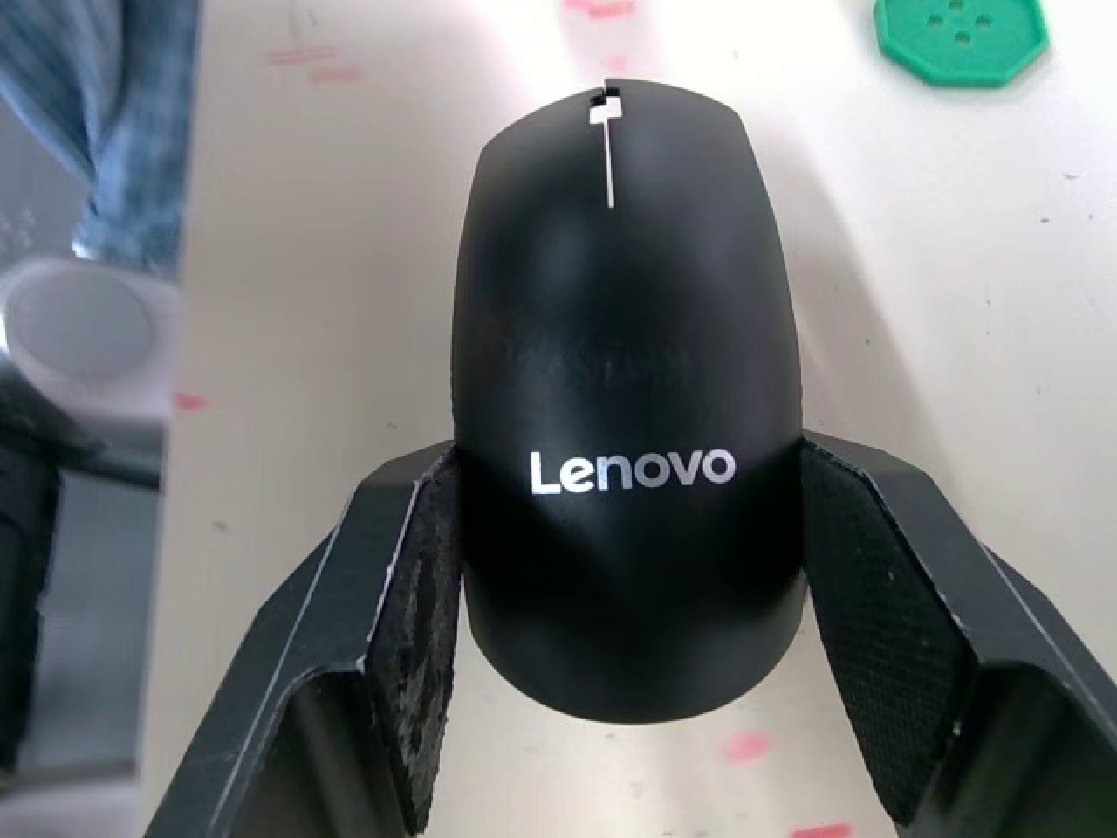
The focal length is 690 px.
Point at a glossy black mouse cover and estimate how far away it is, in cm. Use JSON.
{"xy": [630, 414], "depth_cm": 8.7}
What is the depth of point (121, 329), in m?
0.338
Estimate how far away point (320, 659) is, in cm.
5.6
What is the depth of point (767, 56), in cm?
19.9
